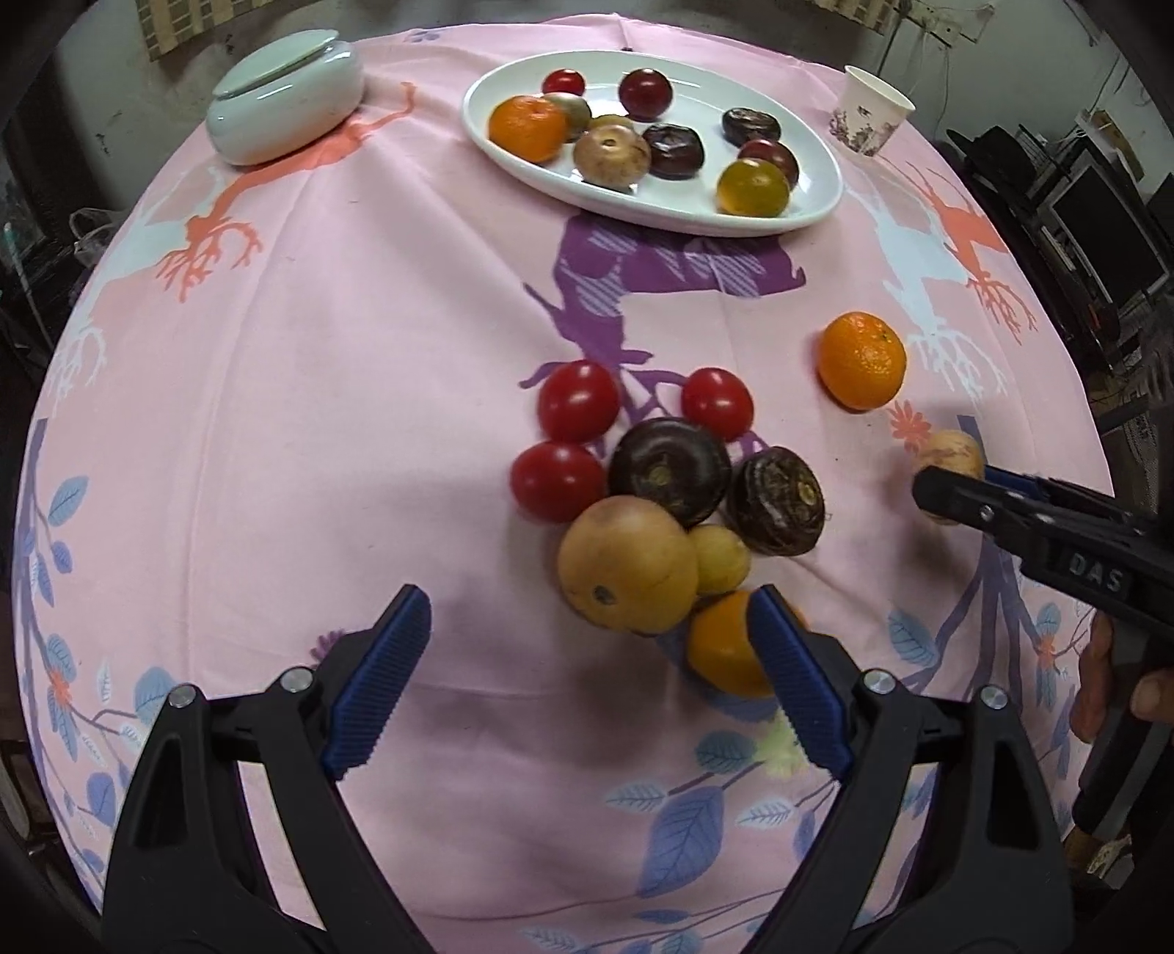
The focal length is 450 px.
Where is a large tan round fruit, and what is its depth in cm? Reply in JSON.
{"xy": [625, 558], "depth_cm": 12.2}
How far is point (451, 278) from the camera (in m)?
0.190
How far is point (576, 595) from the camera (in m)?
0.138
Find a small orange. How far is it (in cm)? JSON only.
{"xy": [862, 352], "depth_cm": 17.0}
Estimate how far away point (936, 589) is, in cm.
16.9
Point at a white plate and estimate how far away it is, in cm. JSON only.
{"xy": [646, 203], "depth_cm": 17.8}
